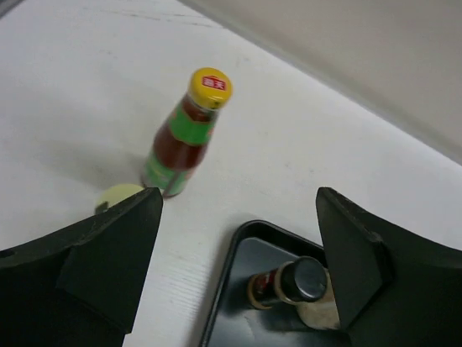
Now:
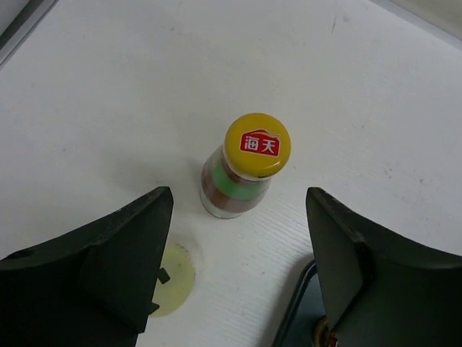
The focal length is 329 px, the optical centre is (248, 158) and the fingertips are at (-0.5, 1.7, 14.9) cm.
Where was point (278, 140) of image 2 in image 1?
[224, 82]
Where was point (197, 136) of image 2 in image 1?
[136, 133]
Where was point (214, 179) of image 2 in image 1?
[172, 130]
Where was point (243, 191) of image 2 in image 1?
[196, 134]
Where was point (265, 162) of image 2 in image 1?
[218, 94]
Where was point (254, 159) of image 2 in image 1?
[212, 91]
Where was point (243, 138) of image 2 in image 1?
[203, 79]
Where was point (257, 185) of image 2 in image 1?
[207, 124]
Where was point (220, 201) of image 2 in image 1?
[174, 155]
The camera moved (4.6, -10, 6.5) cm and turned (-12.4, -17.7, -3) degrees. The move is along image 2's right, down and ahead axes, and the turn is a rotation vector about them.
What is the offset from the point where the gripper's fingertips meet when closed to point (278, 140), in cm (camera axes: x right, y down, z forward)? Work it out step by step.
Match in image 1: (224, 82)
Lens distortion: small
Corrected for the turn = (224, 82) rotated by (12.4, 17.7, 3) degrees = (336, -1)
Shift in y = -1 - 140 = -141 px
Pixels from centre = -1 - 158 = -159 px
Depth = (focal length × move down - pixels from centre × move ahead) / shift = (329 × (-10) - (-159) × 6.5) / (-141) = (-3290 - (-1033.5)) / (-141) = -2256.5 / (-141) = 16.0 cm
Right of the camera = (x - centre x) × depth / focal length = (278 - 248) × 16.0 / 329 = 1.5 cm
Down from the camera = (y - centre y) × depth / focal length = (140 - 158) × 16.0 / 329 = -0.9 cm
Offset = (right, down, depth) - fingertips = (1.5, -0.9, 16.0) - (-0.5, 1.7, 14.9) = (2.0, -2.6, 1.1) cm
If I closed now, would that point be between the fingertips? no
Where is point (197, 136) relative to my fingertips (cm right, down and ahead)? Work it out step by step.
Match in image 1: (136, 133)
Lens distortion: small
Corrected for the turn = (136, 133) rotated by (12.4, 17.7, 3) degrees = (243, 59)
Shift in y = 59 - 136 = -77 px
Pixels from centre = 59 - 158 = -99 px
Depth = (focal length × move down - pixels from centre × move ahead) / shift = (329 × (-10) - (-99) × 6.5) / (-77) = (-3290 - (-643.5)) / (-77) = -2646.5 / (-77) = 34.4 cm
Right of the camera = (x - centre x) × depth / focal length = (197 - 248) × 34.4 / 329 = -5.3 cm
Down from the camera = (y - centre y) × depth / focal length = (136 - 158) × 34.4 / 329 = -2.3 cm
Offset = (right, down, depth) - fingertips = (-5.3, -2.3, 34.4) - (-0.5, 1.7, 14.9) = (-4.8, -4.0, 19.5) cm
If I closed now, would that point be between the fingertips? no
